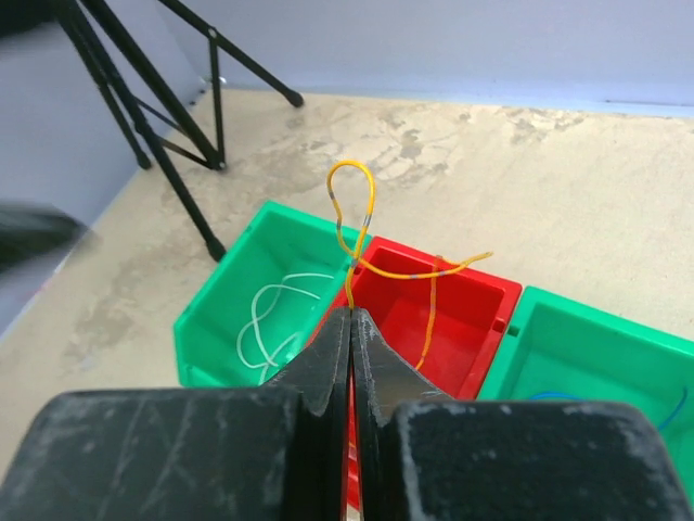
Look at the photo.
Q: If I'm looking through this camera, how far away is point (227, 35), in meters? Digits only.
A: 0.632
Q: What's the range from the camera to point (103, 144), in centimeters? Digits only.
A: 64.1
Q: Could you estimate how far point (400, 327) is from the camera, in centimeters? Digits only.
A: 37.6
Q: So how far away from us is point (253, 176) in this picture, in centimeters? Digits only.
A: 55.0
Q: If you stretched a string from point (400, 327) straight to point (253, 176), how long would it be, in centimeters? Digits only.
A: 29.7
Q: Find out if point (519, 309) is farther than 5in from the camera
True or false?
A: True.
